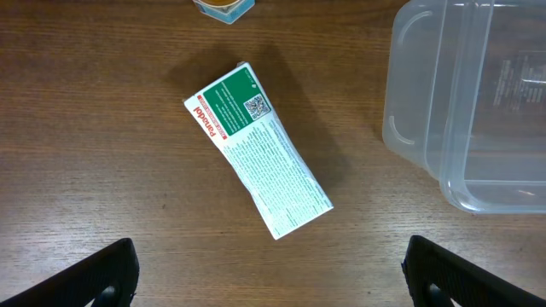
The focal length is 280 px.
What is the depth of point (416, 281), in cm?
8.9
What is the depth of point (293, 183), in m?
0.198
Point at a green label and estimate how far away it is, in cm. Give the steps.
Location: (235, 99)
Edge pixels: (224, 79), (251, 123)
Span in pixels = sqrt((251 - 224)^2 + (123 - 79)^2) = 52 px
Real span: about 3.4 cm
Depth = focal length * real span / span in pixels = 280 * 3.4 / 52 = 18.3 cm
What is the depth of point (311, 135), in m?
0.222
